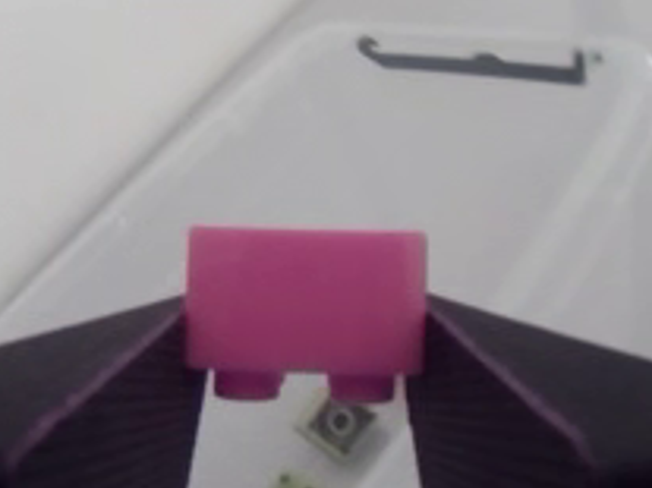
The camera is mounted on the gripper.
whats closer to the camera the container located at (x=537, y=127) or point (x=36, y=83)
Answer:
the container located at (x=537, y=127)
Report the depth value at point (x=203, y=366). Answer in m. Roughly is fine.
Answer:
0.09 m
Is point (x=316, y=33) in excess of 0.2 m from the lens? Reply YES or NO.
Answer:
YES
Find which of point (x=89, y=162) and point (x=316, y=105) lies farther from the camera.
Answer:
point (x=89, y=162)
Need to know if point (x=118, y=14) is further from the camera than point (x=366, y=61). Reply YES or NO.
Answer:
YES
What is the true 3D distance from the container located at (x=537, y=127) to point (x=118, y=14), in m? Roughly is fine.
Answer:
0.49 m
